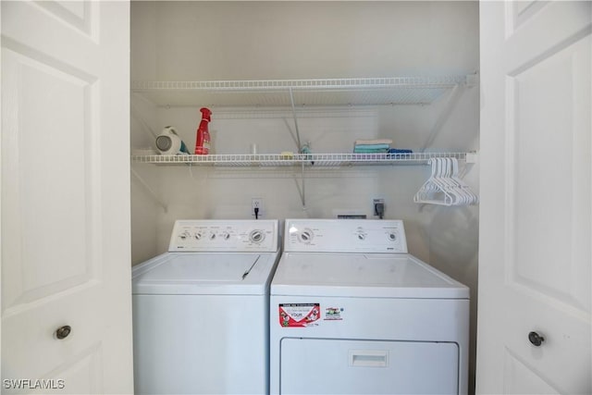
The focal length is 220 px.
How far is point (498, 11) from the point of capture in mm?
688

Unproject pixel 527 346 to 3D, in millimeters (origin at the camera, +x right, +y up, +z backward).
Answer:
(632, -406, -595)

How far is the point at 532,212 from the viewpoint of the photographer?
583 mm

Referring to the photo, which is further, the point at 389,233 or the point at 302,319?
the point at 389,233

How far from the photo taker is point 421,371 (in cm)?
88

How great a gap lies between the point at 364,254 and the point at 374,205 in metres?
0.43

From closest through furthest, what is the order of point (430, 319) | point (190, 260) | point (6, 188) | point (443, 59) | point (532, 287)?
point (6, 188), point (532, 287), point (430, 319), point (190, 260), point (443, 59)

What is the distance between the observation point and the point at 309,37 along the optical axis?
1.65 metres

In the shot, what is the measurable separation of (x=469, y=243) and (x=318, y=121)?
4.30ft

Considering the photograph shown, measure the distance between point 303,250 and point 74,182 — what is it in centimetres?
116

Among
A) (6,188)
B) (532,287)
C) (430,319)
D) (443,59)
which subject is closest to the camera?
(6,188)

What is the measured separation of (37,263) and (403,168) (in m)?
1.89

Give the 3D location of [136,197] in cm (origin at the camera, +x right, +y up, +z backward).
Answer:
(-112, 0, -153)

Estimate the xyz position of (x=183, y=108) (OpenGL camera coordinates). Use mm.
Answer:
(-888, 702, -1724)

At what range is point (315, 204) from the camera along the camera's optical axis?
1.72 m

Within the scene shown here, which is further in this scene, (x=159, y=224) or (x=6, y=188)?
(x=159, y=224)

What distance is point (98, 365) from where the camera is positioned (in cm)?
69

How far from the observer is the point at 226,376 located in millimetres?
914

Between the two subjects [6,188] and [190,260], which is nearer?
[6,188]

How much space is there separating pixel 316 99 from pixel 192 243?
1.34 meters

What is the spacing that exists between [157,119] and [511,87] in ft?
6.72

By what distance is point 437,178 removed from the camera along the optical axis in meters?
1.25

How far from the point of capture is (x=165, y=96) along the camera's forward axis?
5.14 feet
